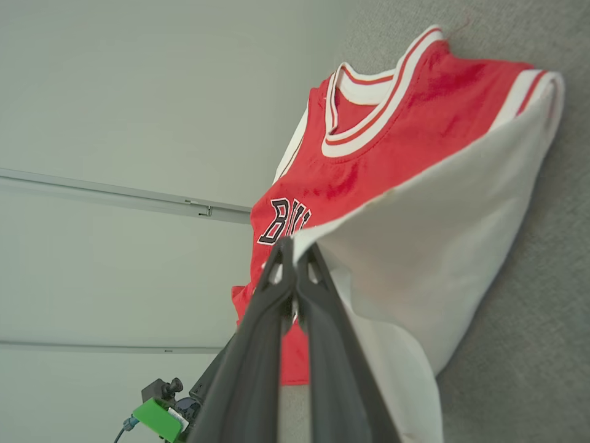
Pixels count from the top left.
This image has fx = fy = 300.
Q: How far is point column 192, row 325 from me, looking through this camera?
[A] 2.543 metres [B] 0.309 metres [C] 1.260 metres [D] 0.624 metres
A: [C] 1.260 metres
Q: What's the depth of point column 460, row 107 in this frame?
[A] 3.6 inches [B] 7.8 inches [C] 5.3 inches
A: [C] 5.3 inches
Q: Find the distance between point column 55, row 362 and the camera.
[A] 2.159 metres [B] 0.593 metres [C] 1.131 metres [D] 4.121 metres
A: [C] 1.131 metres
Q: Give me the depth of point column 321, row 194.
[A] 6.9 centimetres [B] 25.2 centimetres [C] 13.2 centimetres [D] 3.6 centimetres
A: [B] 25.2 centimetres
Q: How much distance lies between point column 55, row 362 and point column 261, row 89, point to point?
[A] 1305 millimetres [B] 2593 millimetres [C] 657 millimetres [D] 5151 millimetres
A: [A] 1305 millimetres
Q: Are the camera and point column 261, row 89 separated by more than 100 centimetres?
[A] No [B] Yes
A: [A] No
